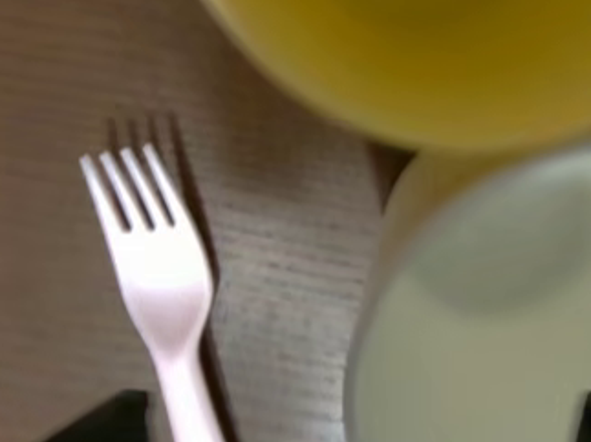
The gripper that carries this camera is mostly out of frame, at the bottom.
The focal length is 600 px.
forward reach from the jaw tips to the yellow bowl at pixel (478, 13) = 0.077 m
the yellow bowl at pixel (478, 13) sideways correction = right: 0.031 m
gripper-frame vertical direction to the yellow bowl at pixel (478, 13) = up
